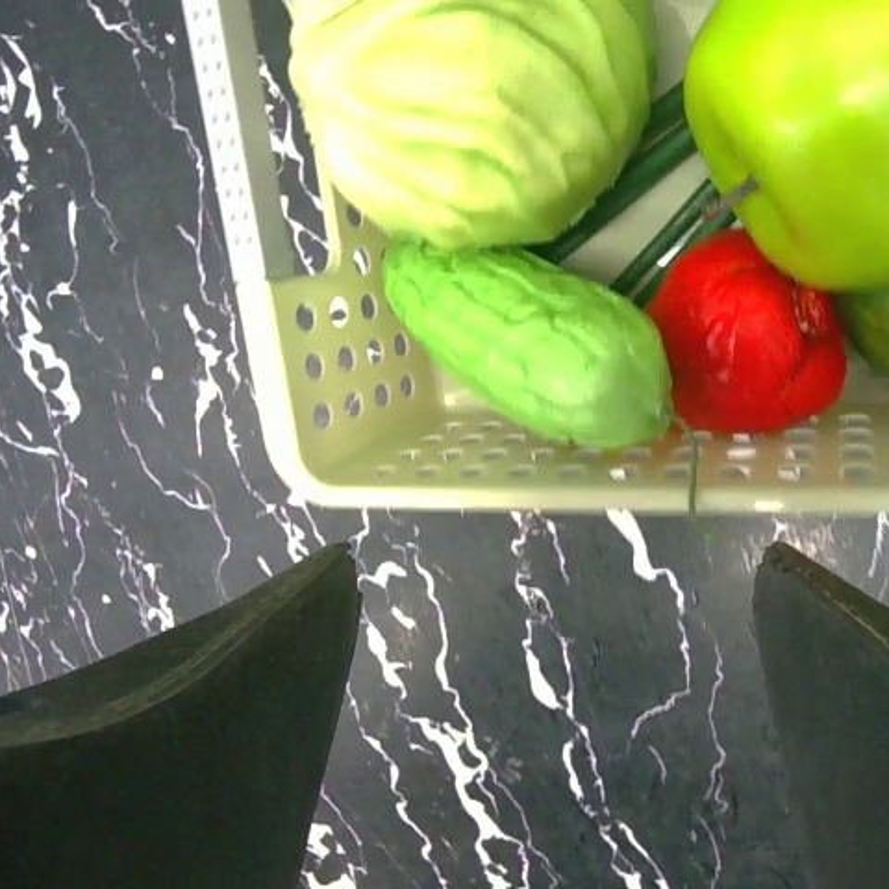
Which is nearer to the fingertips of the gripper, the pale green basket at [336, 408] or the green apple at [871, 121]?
the green apple
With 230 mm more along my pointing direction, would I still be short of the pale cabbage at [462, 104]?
no
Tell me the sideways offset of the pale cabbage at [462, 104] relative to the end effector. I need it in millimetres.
20 mm to the left
